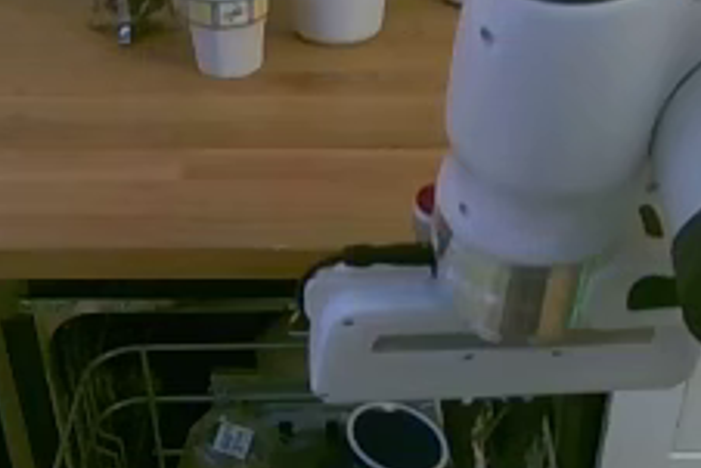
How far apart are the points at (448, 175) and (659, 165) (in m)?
0.091
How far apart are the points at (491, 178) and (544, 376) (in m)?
0.156
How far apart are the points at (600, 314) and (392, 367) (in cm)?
10.8
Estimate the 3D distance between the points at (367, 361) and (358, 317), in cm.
3.3
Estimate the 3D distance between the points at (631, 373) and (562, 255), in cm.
12.9
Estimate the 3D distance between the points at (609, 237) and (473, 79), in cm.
10.1
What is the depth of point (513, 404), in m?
0.658
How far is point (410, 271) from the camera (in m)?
0.584
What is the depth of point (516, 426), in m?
0.673
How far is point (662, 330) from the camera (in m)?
0.607
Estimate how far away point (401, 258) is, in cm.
57.5
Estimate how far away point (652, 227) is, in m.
0.576
